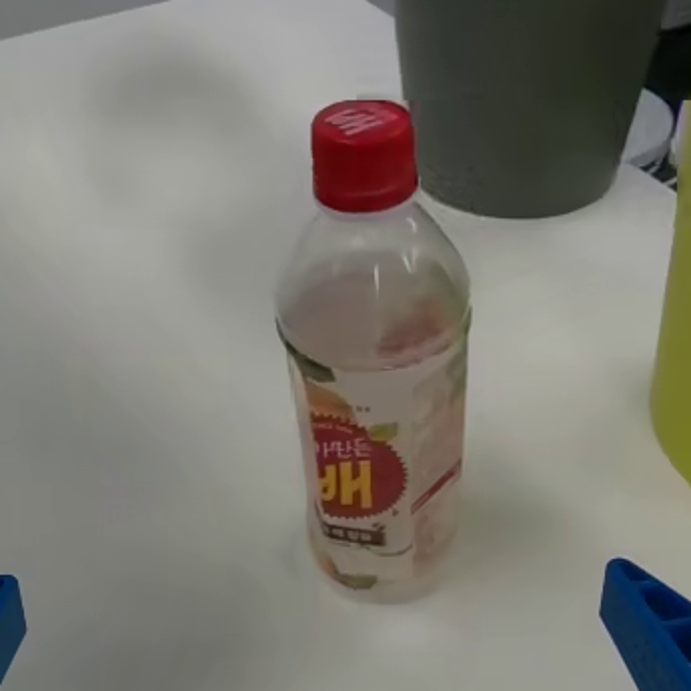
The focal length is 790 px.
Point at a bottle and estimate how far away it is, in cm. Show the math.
Pixel: (373, 355)
Endpoints: (285, 350), (467, 350)
Size in the image = 467 - 285 = 182 px
Real size: about 6.2 cm
Distance = focal length * real size / size in the image = 790 * 6.2 / 182 = 26.9 cm
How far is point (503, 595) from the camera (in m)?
0.345
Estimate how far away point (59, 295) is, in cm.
53.5
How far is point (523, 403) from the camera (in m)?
0.430
